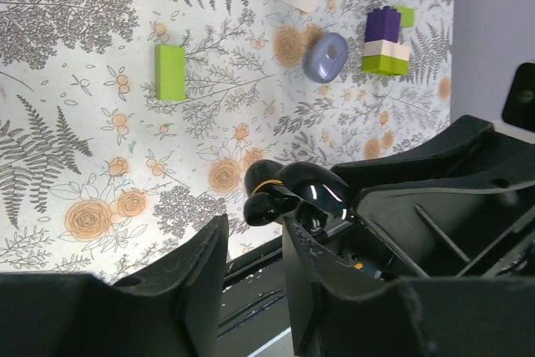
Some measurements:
- Grasp planning: width of the lilac charging case? Spell it out.
- Six centimetres.
- Checking: how far is the lilac charging case from my camera right now? Spell it out.
- Thirty-nine centimetres.
